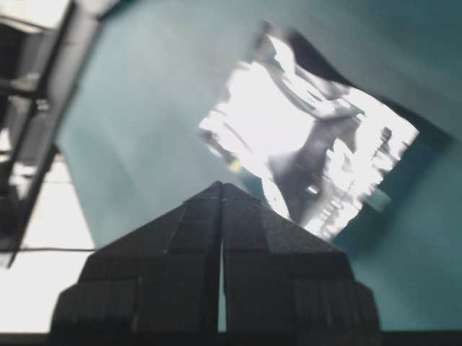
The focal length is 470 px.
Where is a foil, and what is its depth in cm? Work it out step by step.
Pixel: (321, 142)
Edge pixels: (262, 189), (339, 83)
Apparent size = √((339 − 262)² + (189 − 83)²) = 131 px
Physical size ≈ 9.9 cm
Depth = focal length × physical size ÷ apparent size = 470 × 9.9 ÷ 131 = 35.5 cm
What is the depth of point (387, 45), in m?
0.302
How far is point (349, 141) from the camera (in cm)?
30.9
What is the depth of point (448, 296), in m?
0.249
